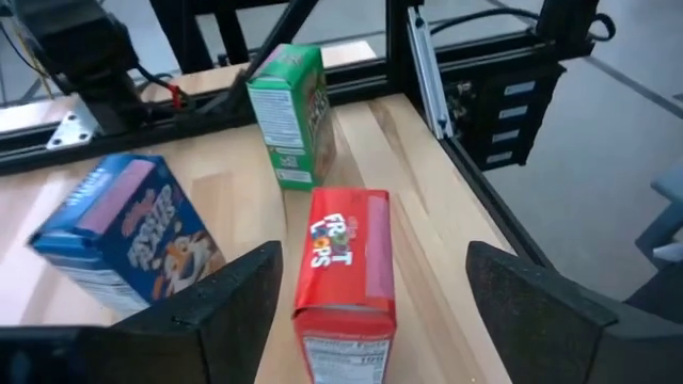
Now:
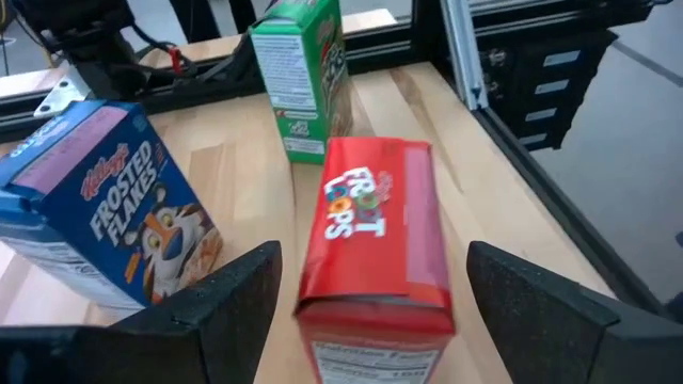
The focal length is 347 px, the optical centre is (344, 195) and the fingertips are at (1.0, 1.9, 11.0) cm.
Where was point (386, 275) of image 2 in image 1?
[351, 291]
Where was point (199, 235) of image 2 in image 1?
[206, 257]
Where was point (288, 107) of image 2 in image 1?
[279, 144]
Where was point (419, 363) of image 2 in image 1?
[378, 350]
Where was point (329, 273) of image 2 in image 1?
[314, 291]
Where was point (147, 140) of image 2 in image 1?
[168, 183]
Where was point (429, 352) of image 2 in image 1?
[383, 342]
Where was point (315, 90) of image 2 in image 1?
[302, 132]
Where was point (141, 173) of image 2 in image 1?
[163, 210]
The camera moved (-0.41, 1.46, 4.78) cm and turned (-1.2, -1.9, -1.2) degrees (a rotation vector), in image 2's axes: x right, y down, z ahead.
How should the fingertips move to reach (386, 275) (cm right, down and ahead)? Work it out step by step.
In image 1: (351, 291)
Lens distortion: small
With the camera's turn undone = (351, 291) rotated by (1.2, 1.9, 1.2) degrees = (361, 284)
Disparity in x = 361 − 386 = -25 px
Pixels from centre = 361 − 344 = 17 px
Depth = (focal length × move right − pixels from centre × move ahead) ÷ disparity = (347 × (-0.41) − 17 × 4.78) ÷ (-25) = (-142.27 − 81.26) ÷ (-25) = -223.53 ÷ (-25) = 8.9 cm
Right of the camera = (x − centre x) × depth ÷ focal length = (386 − 344) × 8.9 ÷ 347 = 1.1 cm
Down from the camera = (y − centre y) × depth ÷ focal length = (275 − 195) × 8.9 ÷ 347 = 2.1 cm
From the fingertips = (right, down, depth) − fingertips = (1.1, 2.1, 8.9) − (1.0, 1.9, 11.0) = (0.1, 0.2, -2.1) cm
Between the fingers? yes
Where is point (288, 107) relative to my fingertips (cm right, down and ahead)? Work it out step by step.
In image 1: (279, 144)
Lens distortion: small
With the camera's turn undone = (279, 144) rotated by (1.2, 1.9, 1.2) degrees = (292, 136)
Disparity in y = 136 − 107 = 29 px
Pixels from centre = 136 − 195 = -59 px
Depth = (focal length × move down − pixels from centre × move ahead) ÷ disparity = (347 × 1.46 − (-59) × 4.78) ÷ 29 = (506.62 − (-282.02)) ÷ 29 = 788.64 ÷ 29 = 27.2 cm
Right of the camera = (x − centre x) × depth ÷ focal length = (288 − 344) × 27.2 ÷ 347 = -4.4 cm
Down from the camera = (y − centre y) × depth ÷ focal length = (107 − 195) × 27.2 ÷ 347 = -6.9 cm
From the fingertips = (right, down, depth) − fingertips = (-4.4, -6.9, 27.2) − (1.0, 1.9, 11.0) = (-5.4, -8.8, 16.2) cm
Between the fingers? no
